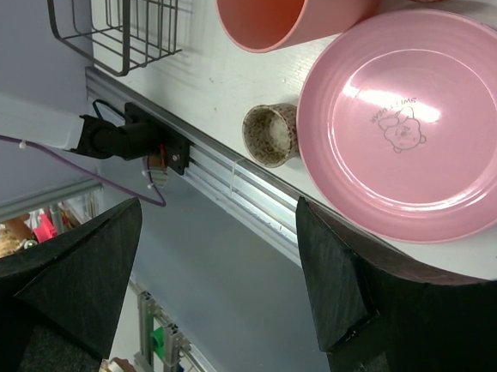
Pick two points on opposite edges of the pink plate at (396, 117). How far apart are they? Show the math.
Real size ~ 19.9 cm
Opposite edges: (397, 12), (397, 239)
Apparent size = 239 - 12 = 227 px
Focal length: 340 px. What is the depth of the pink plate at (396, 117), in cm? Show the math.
Distance = focal length * real size / apparent size = 340 * 19.9 / 227 = 29.8 cm
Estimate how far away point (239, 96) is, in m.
0.448
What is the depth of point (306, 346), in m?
0.480
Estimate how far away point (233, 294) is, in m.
0.581
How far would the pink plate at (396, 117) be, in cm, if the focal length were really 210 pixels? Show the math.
Distance = focal length * real size / apparent size = 210 * 19.9 / 227 = 18.4 cm
